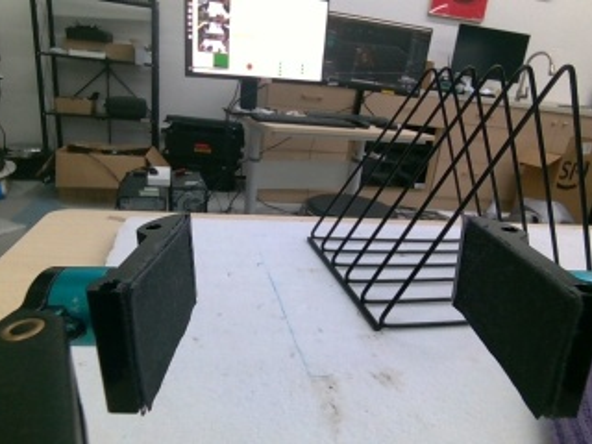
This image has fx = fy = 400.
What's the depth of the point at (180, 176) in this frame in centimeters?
181

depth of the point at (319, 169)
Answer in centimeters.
209

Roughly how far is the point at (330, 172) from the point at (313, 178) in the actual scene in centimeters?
10

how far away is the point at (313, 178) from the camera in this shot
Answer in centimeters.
210

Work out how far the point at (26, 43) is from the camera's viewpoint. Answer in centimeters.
262

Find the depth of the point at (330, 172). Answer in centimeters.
212

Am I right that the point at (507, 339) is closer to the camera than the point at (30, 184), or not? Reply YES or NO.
YES

